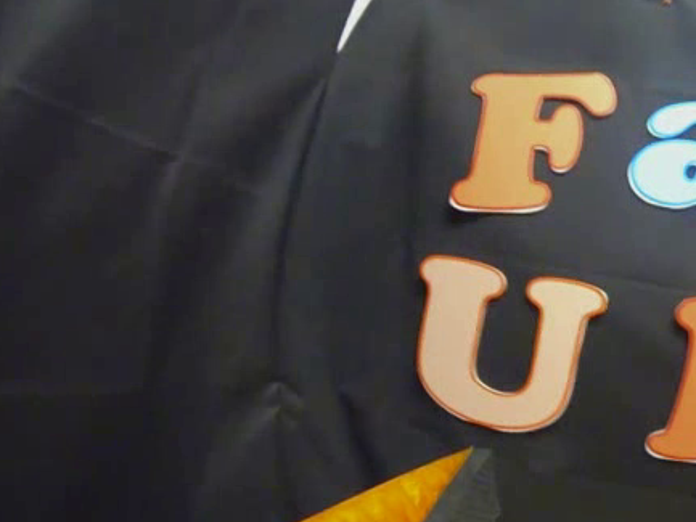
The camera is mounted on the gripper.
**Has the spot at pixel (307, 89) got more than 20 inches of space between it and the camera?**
yes

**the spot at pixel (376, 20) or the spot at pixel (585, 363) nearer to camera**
the spot at pixel (585, 363)

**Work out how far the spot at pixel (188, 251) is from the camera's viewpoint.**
31.0 inches

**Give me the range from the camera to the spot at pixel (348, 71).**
42.4 inches

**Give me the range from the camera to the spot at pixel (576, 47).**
34.4 inches

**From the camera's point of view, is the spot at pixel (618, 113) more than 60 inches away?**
no

